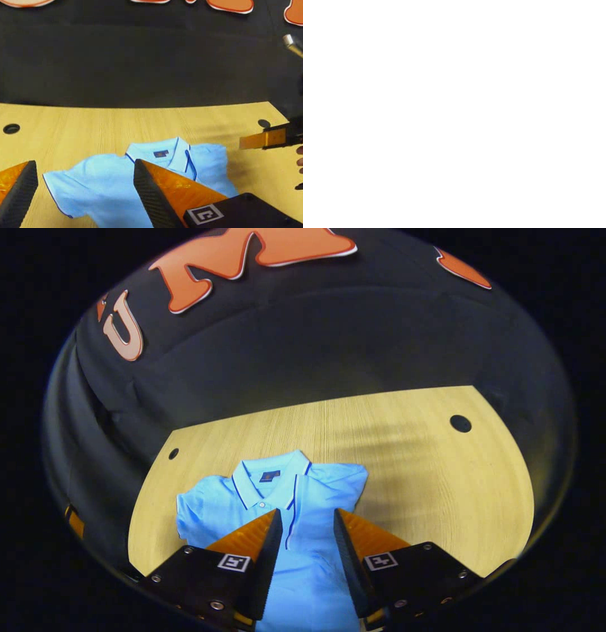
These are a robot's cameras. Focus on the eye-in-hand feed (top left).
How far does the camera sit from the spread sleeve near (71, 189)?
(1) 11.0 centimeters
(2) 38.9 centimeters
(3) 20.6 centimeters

(2)

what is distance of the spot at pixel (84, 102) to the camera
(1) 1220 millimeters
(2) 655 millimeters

(2)

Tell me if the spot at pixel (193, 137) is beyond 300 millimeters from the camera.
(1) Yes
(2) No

(1)

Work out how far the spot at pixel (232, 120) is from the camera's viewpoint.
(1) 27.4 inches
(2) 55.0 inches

(1)

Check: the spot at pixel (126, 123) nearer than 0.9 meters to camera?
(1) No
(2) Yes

(2)

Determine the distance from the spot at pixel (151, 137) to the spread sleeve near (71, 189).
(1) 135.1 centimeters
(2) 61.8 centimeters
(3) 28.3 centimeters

(3)

